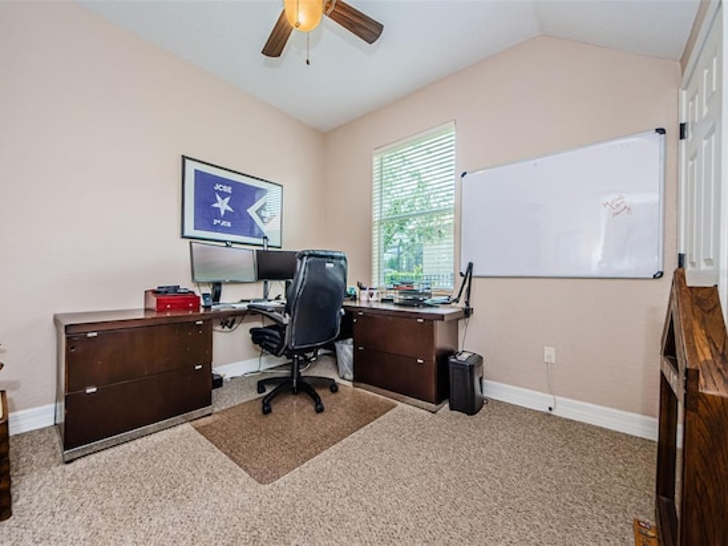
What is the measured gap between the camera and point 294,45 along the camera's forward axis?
2482 millimetres

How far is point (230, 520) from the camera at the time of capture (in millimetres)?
1231

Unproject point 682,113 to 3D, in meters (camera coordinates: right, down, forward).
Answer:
(1.83, -0.92, 1.95)

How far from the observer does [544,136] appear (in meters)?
2.42

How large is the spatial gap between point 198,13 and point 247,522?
122 inches

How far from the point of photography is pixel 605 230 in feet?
7.19

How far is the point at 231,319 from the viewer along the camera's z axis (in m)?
2.88

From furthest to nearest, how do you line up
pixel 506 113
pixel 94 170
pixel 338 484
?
pixel 506 113 > pixel 94 170 > pixel 338 484

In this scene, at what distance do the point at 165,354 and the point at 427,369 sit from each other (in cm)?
179

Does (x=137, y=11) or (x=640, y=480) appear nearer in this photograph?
(x=640, y=480)

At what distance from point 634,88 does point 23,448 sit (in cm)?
424

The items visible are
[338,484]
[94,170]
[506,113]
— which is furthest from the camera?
[506,113]

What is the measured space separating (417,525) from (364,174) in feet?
10.3

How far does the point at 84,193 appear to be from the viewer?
2.00 m

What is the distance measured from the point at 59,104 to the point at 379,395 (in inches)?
121

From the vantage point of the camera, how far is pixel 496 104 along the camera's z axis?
8.66 feet

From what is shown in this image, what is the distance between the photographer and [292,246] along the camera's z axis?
140 inches

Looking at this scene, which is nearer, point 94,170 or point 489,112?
point 94,170

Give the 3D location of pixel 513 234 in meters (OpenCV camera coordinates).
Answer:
(1.16, -0.30, 2.53)

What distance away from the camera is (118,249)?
2.18 m

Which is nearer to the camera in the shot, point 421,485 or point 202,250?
point 421,485

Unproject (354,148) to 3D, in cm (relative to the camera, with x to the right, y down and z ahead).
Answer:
(-14, -147, 365)

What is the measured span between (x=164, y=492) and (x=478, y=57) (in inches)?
143
